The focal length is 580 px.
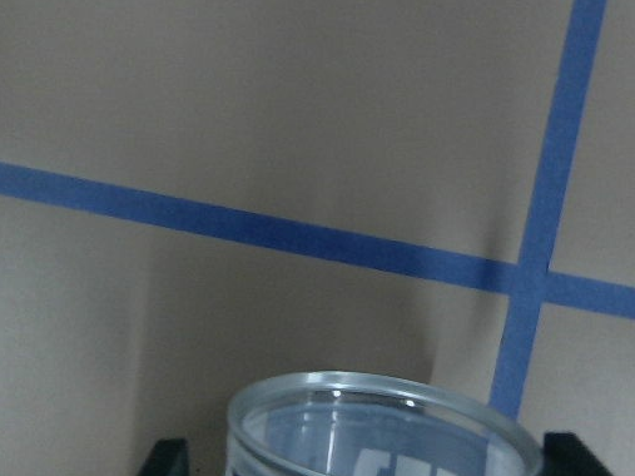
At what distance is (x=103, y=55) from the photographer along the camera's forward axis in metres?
0.179

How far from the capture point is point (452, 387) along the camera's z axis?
0.182 metres

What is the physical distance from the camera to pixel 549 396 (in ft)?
0.599

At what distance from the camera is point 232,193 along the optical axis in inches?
7.10

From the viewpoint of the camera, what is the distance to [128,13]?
7.03 inches

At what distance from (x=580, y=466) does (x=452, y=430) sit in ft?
0.181

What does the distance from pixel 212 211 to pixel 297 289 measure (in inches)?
1.41

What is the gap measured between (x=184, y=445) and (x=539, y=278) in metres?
0.115

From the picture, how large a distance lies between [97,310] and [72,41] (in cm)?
8.3

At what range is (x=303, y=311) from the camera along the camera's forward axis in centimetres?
18.0

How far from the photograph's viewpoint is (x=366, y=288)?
180mm

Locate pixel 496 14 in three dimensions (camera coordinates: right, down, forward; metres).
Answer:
(0.055, -0.069, 0.179)

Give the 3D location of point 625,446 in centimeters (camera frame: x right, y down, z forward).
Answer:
(9.7, 6.6, 18.3)

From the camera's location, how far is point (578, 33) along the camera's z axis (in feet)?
0.587

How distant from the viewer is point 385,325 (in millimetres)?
180

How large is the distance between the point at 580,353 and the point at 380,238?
0.239 ft

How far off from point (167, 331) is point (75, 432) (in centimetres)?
4.3

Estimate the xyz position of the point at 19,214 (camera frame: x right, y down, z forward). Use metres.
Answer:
(-0.092, -0.007, 0.180)
